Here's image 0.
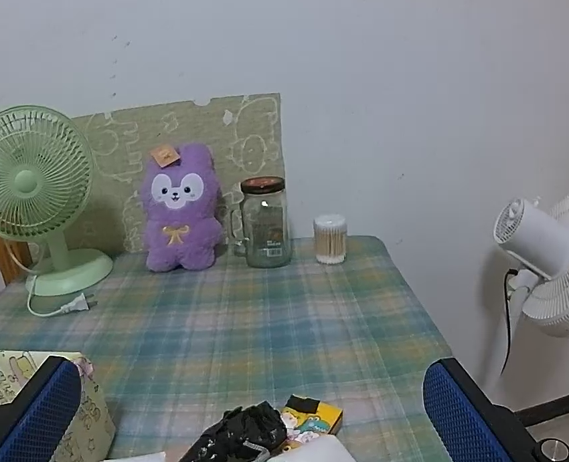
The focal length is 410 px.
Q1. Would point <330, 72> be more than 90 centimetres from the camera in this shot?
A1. No

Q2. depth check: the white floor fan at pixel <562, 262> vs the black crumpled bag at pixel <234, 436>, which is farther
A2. white floor fan

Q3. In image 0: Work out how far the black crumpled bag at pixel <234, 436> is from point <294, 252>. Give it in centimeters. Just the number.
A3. 47.5

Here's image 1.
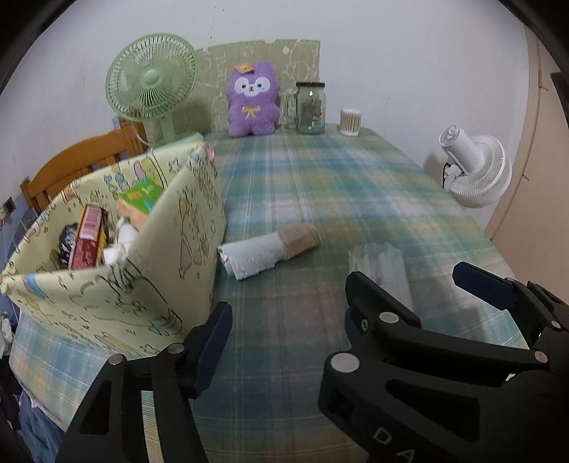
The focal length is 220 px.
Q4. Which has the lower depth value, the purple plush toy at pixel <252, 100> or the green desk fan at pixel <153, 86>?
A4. green desk fan

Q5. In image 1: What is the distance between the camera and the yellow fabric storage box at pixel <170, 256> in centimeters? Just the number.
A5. 9.6

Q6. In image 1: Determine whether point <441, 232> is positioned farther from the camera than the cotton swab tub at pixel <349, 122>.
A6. No

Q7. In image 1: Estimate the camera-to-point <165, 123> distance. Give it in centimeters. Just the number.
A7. 43.8

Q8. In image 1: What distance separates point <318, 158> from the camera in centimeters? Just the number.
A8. 37.3

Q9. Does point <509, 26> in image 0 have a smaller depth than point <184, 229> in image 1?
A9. No

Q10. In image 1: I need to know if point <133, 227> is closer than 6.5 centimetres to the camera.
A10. No

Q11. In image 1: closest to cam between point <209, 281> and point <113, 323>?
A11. point <113, 323>

